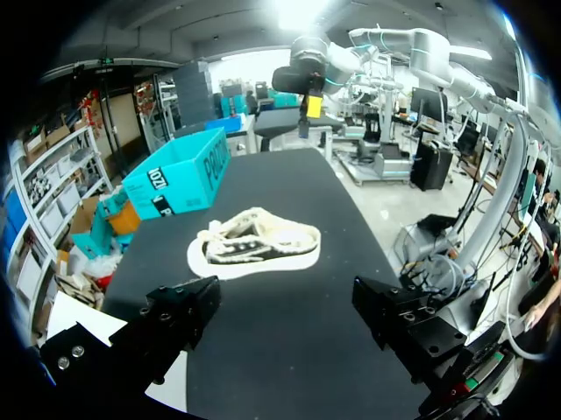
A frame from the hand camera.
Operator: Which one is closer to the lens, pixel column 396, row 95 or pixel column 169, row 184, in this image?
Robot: pixel column 169, row 184
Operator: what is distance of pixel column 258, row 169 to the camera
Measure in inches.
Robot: ~27.1 inches
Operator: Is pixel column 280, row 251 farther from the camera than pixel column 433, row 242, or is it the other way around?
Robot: pixel column 433, row 242
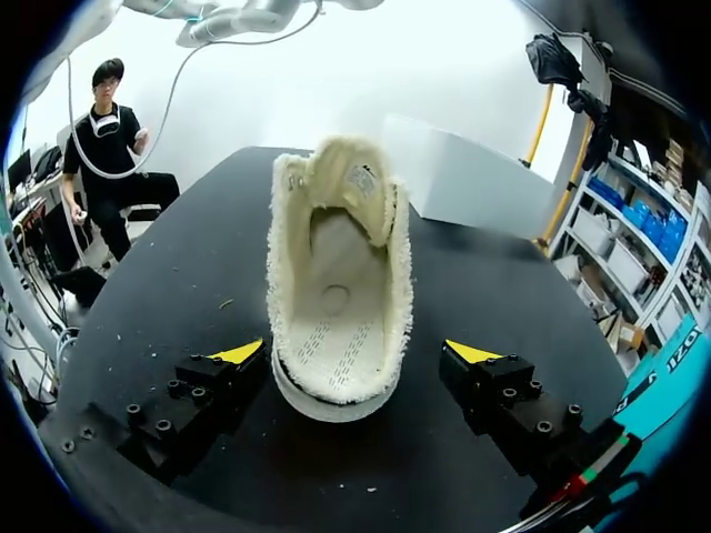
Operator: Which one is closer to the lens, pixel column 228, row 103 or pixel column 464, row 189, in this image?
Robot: pixel column 464, row 189
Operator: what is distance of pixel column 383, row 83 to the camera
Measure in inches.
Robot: ~42.2 inches
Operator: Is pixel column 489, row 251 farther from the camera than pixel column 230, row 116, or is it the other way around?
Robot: pixel column 230, row 116
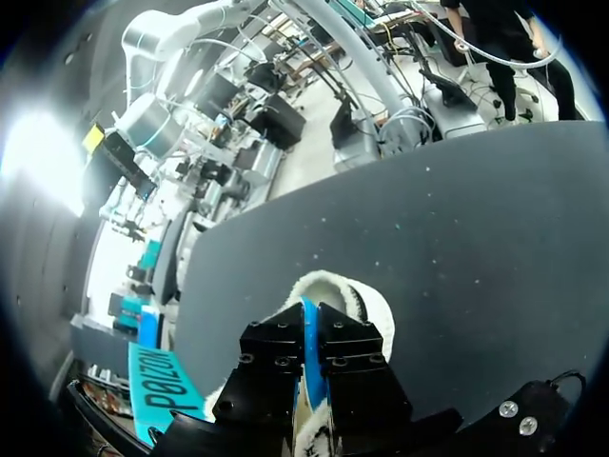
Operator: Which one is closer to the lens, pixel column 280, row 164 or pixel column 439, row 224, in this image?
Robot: pixel column 439, row 224
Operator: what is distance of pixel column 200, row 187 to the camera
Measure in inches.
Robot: ~124.9 inches
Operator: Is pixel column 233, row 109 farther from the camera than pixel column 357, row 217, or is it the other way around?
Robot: pixel column 233, row 109
